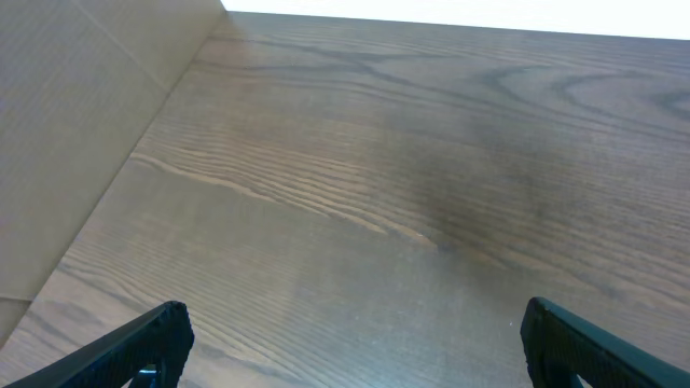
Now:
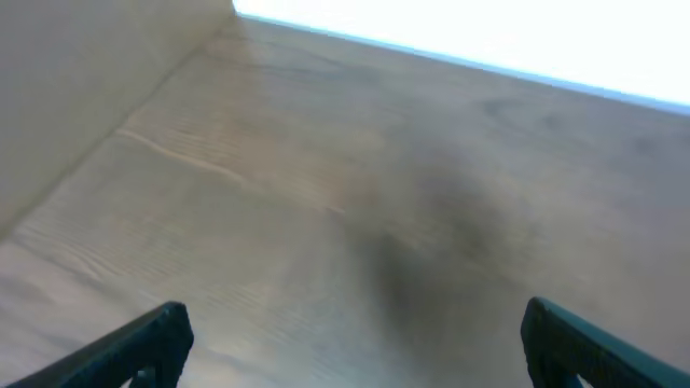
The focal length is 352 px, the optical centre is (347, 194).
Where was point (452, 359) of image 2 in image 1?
[460, 354]
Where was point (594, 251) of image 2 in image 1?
[609, 229]
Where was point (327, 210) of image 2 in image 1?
[330, 213]
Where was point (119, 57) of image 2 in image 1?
[118, 85]
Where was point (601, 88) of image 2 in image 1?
[619, 38]
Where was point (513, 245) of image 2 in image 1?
[520, 231]
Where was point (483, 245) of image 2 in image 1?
[488, 234]
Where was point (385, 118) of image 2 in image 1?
[381, 107]
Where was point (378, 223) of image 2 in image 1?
[381, 221]
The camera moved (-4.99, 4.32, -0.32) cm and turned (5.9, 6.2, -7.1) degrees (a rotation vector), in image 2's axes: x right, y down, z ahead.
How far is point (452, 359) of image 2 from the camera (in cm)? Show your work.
In image 1: (460, 354)
Lens distortion: small
Corrected for the turn = (460, 354) rotated by (-5.9, -6.2, 7.1) degrees = (401, 406)
Shift in x = 401 - 452 = -51 px
Pixels from centre = 401 - 347 = 54 px
Depth = (focal length * move right - pixels from centre * move ahead) / shift = (352 * (-4.99) - 54 * (-0.32)) / (-51) = (-1756.48 - (-17.28)) / (-51) = -1739.2 / (-51) = 34.1 cm
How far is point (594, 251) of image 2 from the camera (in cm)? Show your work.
In image 1: (609, 229)
Lens distortion: small
Corrected for the turn = (609, 229) rotated by (-5.9, -6.2, 7.1) degrees = (550, 291)
Shift in x = 550 - 594 = -44 px
Pixels from centre = 550 - 347 = 203 px
Depth = (focal length * move right - pixels from centre * move ahead) / shift = (352 * (-4.99) - 203 * (-0.32)) / (-44) = (-1756.48 - (-64.96)) / (-44) = -1691.52 / (-44) = 38.4 cm
